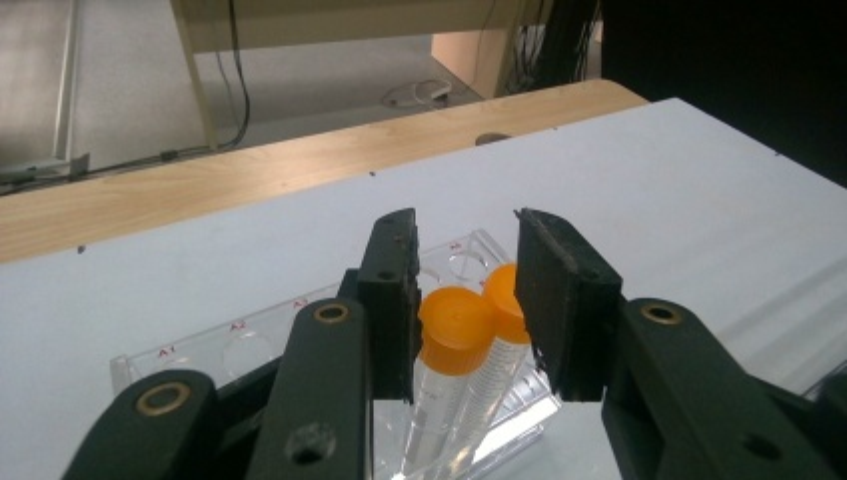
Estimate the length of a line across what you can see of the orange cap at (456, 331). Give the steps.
Real span: about 2.0 cm
Edges: (456, 287), (456, 375)
Span in the image = 375 - 287 = 88 px
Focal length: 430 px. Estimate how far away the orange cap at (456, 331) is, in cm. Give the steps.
Distance = focal length * real span / span in the image = 430 * 2.0 / 88 = 9.8 cm
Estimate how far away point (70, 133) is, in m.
1.485
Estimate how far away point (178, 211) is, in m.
0.324
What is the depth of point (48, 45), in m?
1.963
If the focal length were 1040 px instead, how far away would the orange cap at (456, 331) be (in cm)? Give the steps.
Distance = focal length * real span / span in the image = 1040 * 2.0 / 88 = 23.6 cm
